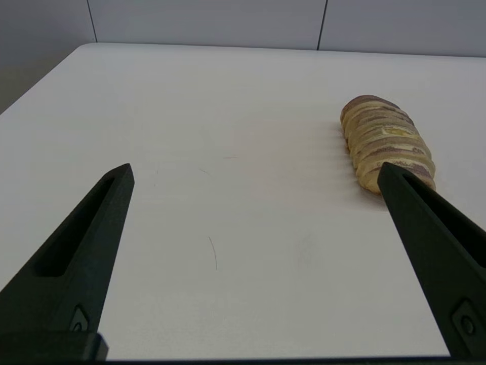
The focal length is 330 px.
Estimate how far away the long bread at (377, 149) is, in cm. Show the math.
Real size ≈ 6.6 cm
Opposite edges: (350, 159), (420, 134)
Apparent size = √((420 - 350)² + (159 - 134)²) = 74 px
Depth = focal length · real size / apparent size = 330 · 6.6 / 74 = 29.4 cm
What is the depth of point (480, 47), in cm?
58.7
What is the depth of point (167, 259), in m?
0.241
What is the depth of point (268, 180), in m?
0.313
